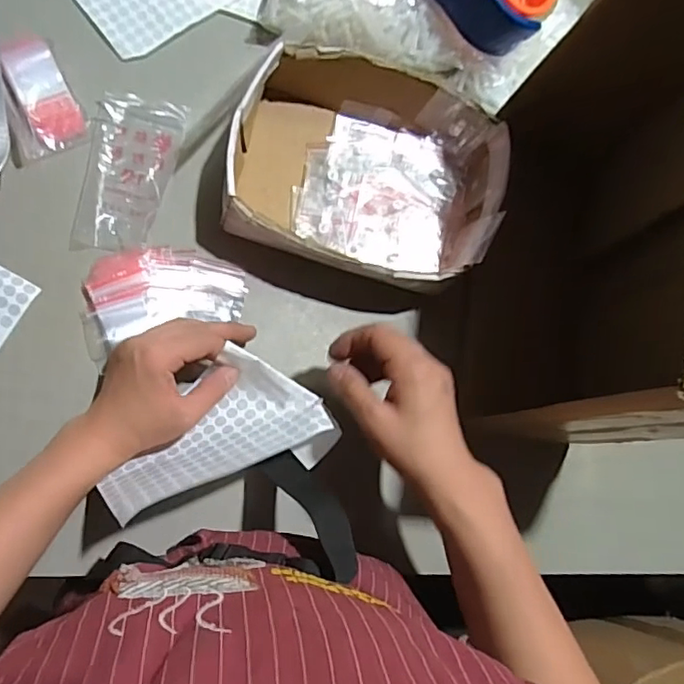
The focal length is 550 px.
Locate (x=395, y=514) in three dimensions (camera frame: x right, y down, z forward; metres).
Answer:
(0.046, 0.159, 0.503)

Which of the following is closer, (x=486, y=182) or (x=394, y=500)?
(x=394, y=500)

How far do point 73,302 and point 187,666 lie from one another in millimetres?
349

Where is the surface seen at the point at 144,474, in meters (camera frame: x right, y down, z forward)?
(-0.155, 0.104, 0.406)

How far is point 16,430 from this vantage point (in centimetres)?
42.4

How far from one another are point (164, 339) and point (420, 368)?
0.192 metres

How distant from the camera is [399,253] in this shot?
0.539 m

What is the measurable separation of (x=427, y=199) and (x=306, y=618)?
420 millimetres

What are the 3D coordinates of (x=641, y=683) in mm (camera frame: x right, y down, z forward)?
(316, 368, 607)

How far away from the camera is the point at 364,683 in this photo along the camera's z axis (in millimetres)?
211

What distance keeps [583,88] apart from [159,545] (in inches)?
21.27

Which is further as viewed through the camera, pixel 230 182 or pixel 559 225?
pixel 559 225

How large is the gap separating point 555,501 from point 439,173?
33.8cm

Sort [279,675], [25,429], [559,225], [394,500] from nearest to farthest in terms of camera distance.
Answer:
1. [279,675]
2. [25,429]
3. [394,500]
4. [559,225]

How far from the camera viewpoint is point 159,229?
49.6 centimetres

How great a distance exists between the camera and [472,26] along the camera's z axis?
1.956ft

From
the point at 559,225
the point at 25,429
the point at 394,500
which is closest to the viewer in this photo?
the point at 25,429

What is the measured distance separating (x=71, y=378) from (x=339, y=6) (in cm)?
42.0

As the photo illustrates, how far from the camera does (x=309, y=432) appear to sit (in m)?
0.418

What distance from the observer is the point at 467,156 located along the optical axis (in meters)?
0.579

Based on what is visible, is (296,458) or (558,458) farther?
(558,458)

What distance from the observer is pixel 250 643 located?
0.715ft

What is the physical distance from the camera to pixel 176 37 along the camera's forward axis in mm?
537
